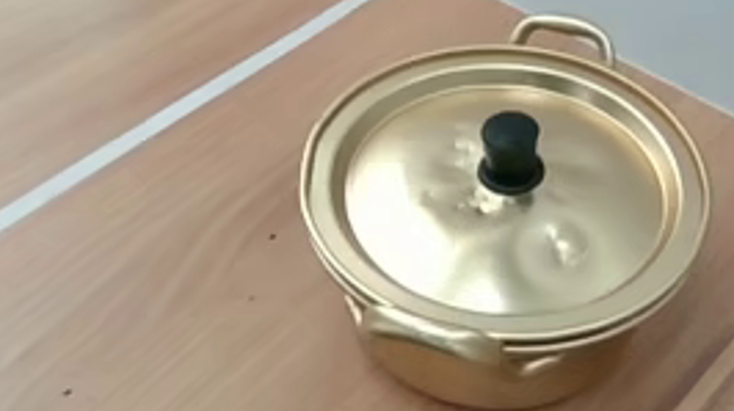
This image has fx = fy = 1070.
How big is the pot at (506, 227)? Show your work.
True size ≈ 16.8 cm
Opposite edges: (433, 54), (596, 379)
Size in pixels = √((596 - 433)² + (379 - 54)²) = 364 px
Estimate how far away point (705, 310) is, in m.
0.510
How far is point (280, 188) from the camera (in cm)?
54.3
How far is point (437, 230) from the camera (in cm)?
42.6
